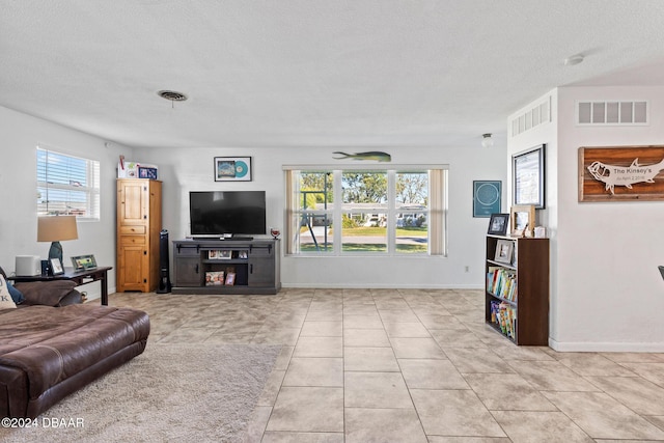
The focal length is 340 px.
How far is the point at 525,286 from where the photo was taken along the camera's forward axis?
331cm

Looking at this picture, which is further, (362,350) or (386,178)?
(386,178)

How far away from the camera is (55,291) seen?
126 inches

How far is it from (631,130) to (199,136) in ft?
17.0

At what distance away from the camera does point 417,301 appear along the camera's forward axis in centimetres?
511

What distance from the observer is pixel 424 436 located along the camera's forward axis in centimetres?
194

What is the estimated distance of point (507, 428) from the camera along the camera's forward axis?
6.58 ft

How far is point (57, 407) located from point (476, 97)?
4.21 m

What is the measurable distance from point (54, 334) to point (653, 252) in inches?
195

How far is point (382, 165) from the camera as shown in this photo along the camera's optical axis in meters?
5.99

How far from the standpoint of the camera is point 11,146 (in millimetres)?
3869

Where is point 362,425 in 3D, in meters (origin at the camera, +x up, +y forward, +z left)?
(-1.21, 2.03, -0.18)

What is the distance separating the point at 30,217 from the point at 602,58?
5.93 metres

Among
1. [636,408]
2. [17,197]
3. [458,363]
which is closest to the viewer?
[636,408]

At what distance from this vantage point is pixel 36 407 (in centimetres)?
204

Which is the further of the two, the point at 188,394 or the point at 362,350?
the point at 362,350

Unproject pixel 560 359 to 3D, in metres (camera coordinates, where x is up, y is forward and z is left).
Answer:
(-1.21, 3.02, -2.01)

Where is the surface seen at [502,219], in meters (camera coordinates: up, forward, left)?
(0.02, 3.93, -1.95)

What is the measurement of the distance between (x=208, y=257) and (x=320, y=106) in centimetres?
334

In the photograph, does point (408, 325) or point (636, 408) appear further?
point (408, 325)

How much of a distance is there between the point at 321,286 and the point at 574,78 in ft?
14.8

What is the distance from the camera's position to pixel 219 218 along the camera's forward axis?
585 cm

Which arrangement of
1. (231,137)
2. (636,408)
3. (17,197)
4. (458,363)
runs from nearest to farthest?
1. (636,408)
2. (458,363)
3. (17,197)
4. (231,137)
